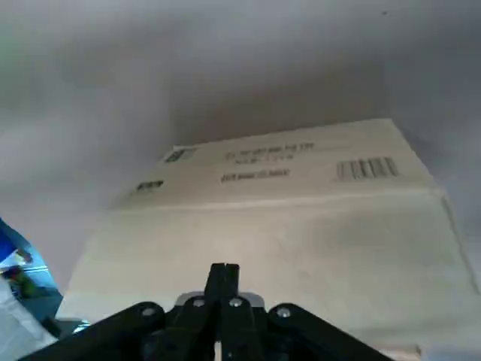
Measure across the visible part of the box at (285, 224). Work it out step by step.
Physical size ≈ 32.8 cm
Edges: (112, 210), (457, 238)
Apparent size = √((457 - 112)² + (238 - 210)²) = 346 px
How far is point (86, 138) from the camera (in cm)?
53.2
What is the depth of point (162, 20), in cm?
40.5
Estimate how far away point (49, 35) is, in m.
0.452
